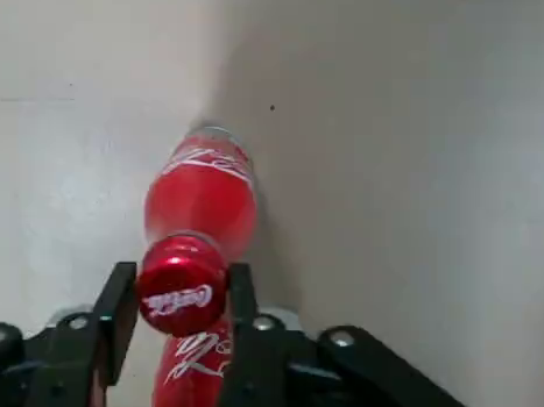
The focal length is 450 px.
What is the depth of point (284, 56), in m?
0.301
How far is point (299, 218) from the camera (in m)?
0.320
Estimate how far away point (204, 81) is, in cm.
30.6
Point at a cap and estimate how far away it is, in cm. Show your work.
Position in the image: (183, 271)
Opposite edges: (181, 234), (181, 335)
Size in the image = 335 - 234 = 101 px
Actual size: about 3.0 cm
Depth = focal length * actual size / size in the image = 450 * 3.0 / 101 = 13.4 cm
